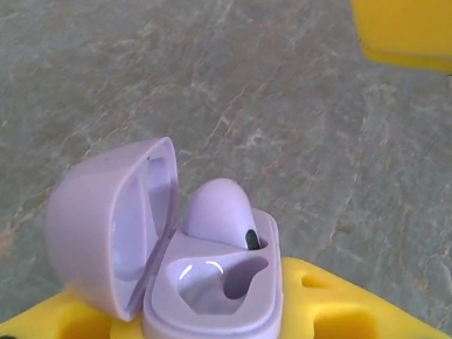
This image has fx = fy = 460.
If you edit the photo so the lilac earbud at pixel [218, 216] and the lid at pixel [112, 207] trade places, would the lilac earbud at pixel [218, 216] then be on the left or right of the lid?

left

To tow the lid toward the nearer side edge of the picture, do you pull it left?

yes

